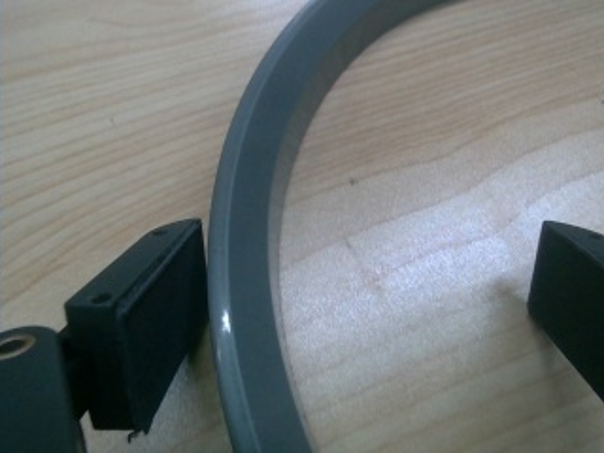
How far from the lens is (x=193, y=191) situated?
0.398 ft

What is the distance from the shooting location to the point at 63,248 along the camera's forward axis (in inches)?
4.55

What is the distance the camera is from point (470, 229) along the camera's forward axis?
0.110 m

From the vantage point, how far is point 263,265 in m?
0.089

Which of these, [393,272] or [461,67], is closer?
[393,272]

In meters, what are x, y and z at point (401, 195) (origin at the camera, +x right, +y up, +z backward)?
(0.029, 0.009, -0.116)

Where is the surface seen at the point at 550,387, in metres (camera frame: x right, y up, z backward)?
(0.058, -0.038, -0.091)

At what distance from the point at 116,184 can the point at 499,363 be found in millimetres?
115

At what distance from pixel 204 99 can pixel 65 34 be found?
63 mm

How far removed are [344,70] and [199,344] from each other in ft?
0.325

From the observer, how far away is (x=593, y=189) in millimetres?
113

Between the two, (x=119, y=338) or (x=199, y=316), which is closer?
(x=119, y=338)

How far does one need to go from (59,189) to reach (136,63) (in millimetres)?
53

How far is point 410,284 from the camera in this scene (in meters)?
0.104

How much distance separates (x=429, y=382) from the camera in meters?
0.093

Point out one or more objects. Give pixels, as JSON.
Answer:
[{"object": "grey ring", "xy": [248, 234]}]

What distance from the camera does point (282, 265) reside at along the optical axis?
4.29 inches

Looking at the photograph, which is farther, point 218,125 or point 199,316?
point 218,125
